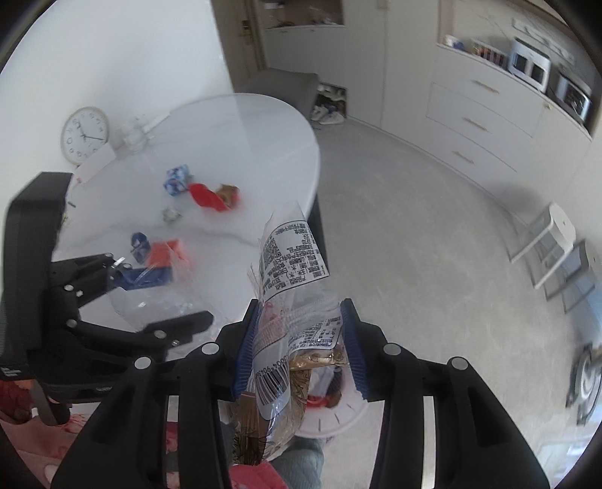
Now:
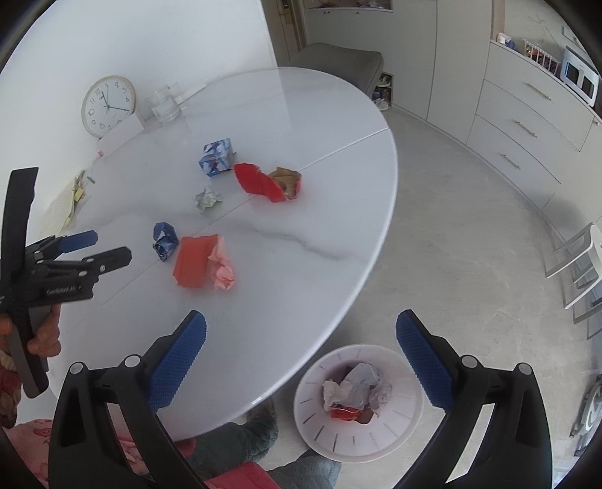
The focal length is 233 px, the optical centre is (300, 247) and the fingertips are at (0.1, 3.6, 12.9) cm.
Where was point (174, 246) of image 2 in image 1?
[147, 251]
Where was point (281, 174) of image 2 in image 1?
[224, 190]
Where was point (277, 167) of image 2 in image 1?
[222, 184]
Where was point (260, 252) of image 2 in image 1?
[209, 248]
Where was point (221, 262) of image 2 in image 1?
[181, 257]
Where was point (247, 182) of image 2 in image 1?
[199, 198]
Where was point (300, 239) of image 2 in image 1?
[237, 236]
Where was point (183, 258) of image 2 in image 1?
[154, 258]
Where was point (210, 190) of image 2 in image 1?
[173, 207]
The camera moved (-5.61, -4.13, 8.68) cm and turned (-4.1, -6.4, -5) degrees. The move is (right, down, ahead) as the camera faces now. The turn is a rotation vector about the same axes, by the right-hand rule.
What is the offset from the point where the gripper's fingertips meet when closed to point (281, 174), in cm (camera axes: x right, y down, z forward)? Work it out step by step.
Match in image 1: (224, 190)
Lens distortion: too large to triangulate
Depth ≈ 31.7 cm
Right of the camera ≈ -2.6 cm
Down from the camera ≈ -10.3 cm
Offset = (right, down, depth) − fingertips = (-2.6, -10.3, 31.7) − (0.1, 3.6, 12.9) = (-2.7, -13.9, 18.8) cm
Between the fingers? no
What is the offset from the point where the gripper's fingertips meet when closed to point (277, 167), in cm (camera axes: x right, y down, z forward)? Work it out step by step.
Match in image 1: (222, 184)
Lens distortion: too large to triangulate
Depth ≈ 32.7 cm
Right of the camera ≈ -3.3 cm
Down from the camera ≈ -11.8 cm
Offset = (right, down, depth) − fingertips = (-3.3, -11.8, 32.7) − (0.1, 3.6, 12.9) = (-3.4, -15.4, 19.8) cm
Between the fingers? no
